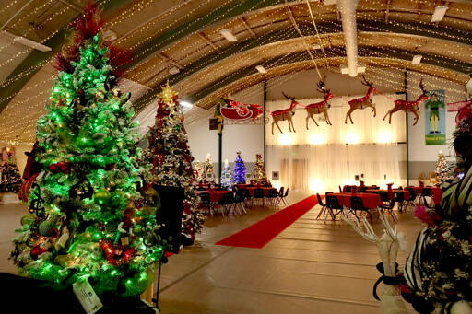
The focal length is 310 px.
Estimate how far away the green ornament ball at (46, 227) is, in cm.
257.4
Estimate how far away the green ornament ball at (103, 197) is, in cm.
258.3
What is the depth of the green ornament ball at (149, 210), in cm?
280.7
